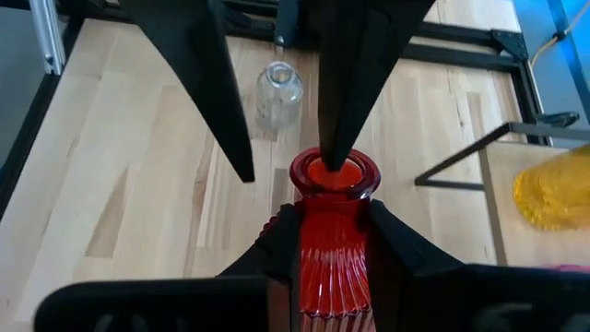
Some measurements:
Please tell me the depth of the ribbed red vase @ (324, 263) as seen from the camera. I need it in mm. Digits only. 100
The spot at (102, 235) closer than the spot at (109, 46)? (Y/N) Y
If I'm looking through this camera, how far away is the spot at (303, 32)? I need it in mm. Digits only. 483
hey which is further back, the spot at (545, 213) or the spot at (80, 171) spot at (80, 171)
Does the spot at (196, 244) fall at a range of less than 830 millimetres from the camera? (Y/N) Y
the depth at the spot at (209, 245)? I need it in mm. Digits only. 368
